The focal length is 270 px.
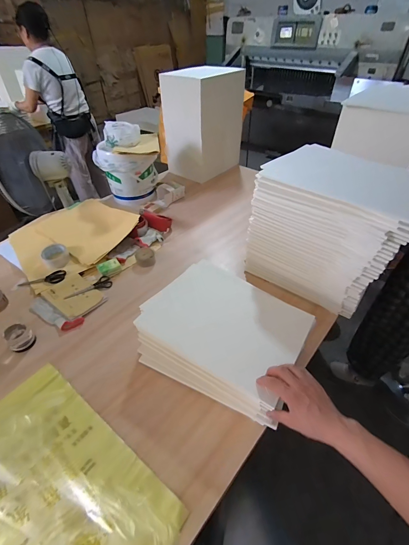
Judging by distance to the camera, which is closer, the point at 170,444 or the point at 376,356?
the point at 170,444

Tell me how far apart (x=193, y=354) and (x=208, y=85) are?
1138 mm

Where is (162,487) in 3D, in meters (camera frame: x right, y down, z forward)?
(-0.084, 0.428, 0.533)

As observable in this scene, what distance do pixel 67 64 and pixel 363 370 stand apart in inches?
99.57

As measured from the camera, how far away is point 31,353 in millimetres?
754

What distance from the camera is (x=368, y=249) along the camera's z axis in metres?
0.620

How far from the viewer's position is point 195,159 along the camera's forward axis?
1.386m

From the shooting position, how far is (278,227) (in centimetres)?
77.0

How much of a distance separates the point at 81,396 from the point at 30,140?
109.7 cm

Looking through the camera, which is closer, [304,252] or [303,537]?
[304,252]

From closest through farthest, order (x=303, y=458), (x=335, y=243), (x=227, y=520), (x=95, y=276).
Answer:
(x=227, y=520), (x=335, y=243), (x=95, y=276), (x=303, y=458)

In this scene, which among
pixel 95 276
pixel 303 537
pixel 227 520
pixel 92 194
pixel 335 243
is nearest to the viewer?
pixel 227 520

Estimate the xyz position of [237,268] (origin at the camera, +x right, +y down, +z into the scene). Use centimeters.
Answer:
(12.2, -1.4, 98.2)

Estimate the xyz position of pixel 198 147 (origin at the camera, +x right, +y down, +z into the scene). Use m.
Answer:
(-0.028, -0.623, 1.334)

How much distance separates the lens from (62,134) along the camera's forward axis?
1.942 metres

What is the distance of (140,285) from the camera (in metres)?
0.934

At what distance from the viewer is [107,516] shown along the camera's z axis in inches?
16.99

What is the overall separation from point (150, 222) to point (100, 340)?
52.5cm

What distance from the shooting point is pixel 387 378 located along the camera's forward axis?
1.504 m

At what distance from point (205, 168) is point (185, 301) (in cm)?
90.3

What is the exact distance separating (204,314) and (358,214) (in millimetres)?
441

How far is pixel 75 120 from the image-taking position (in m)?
1.939
